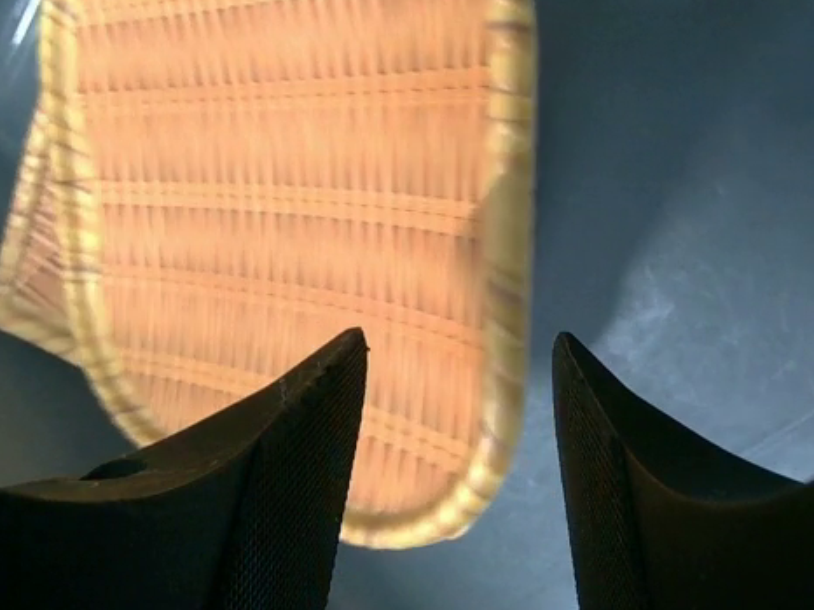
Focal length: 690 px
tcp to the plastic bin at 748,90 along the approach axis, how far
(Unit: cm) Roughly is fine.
9 centimetres.
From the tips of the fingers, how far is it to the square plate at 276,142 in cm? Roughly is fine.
9 centimetres.
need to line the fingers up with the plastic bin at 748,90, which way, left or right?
Right.
